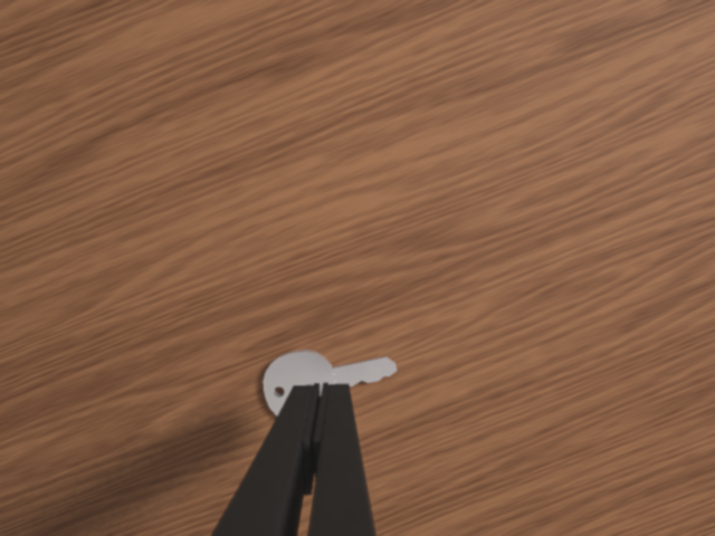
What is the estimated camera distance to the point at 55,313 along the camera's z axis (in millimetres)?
149

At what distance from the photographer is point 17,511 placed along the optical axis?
0.157m

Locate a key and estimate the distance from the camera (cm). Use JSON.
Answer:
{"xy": [317, 371], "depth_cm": 15.0}

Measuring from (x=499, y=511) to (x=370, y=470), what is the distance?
52 mm

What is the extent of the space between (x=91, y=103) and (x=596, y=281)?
0.613ft

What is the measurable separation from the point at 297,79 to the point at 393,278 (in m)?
0.076

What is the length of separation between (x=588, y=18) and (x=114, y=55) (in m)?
0.160

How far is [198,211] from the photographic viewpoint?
0.479ft

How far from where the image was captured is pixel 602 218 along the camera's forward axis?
148 millimetres

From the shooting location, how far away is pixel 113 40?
0.140 metres

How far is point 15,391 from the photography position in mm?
152

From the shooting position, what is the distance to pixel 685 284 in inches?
5.95

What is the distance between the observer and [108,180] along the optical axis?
0.145 meters

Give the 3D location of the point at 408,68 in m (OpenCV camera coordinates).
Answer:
(0.017, -0.068, 0.142)

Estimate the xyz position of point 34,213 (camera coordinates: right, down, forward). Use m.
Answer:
(-0.113, -0.019, 0.145)
